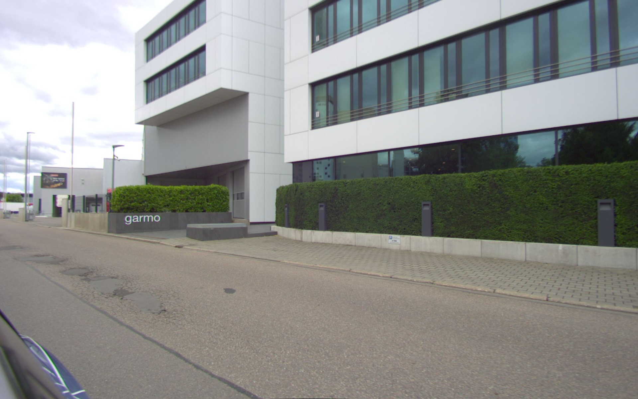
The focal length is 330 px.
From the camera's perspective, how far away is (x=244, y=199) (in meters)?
26.7

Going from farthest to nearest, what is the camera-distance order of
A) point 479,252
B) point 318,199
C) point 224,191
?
point 224,191
point 318,199
point 479,252

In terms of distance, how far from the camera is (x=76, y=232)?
20556 mm

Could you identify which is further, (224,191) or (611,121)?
(224,191)

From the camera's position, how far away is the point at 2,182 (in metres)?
47.9

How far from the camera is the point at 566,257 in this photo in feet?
24.7

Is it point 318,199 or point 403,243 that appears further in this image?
point 318,199

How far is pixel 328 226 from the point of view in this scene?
12.2 m

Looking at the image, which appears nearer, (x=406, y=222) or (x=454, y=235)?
(x=454, y=235)

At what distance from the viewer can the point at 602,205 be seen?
719 centimetres

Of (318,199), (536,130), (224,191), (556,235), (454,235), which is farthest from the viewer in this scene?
(224,191)

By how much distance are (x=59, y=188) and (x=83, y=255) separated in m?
71.1

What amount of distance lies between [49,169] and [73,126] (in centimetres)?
5251

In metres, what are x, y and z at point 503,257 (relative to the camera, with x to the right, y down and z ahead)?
(4.77, 1.45, 8.36)

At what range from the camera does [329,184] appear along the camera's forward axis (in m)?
12.2

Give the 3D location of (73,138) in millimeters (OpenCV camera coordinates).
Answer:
(-18529, -4457, 25554)

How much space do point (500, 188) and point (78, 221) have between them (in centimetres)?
2467

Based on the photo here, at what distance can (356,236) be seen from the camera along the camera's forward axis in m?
11.2

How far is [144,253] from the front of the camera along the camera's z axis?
425 inches

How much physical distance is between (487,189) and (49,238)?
65.9 feet

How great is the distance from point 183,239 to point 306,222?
545 centimetres

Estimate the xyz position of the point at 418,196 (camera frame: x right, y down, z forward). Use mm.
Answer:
(3132, -58, 9919)

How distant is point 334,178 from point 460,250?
691cm
